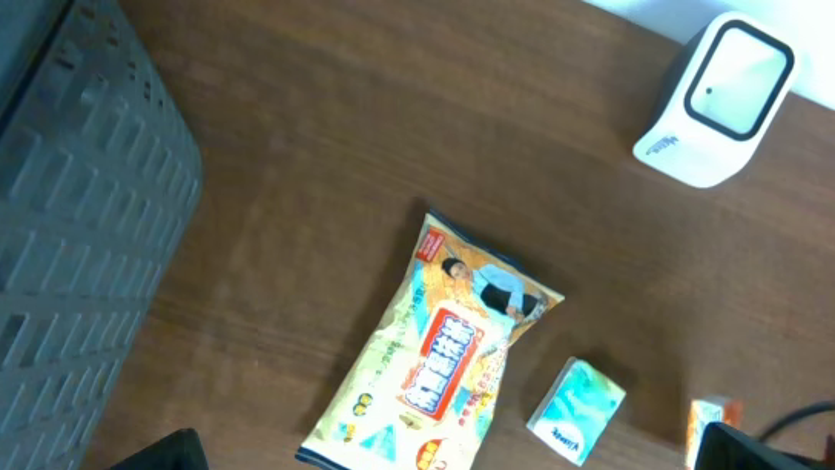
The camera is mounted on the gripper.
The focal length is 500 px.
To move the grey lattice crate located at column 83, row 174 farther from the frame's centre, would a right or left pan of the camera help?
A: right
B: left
A
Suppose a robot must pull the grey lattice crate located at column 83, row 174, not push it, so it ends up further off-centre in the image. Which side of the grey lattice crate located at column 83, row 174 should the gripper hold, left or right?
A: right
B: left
B
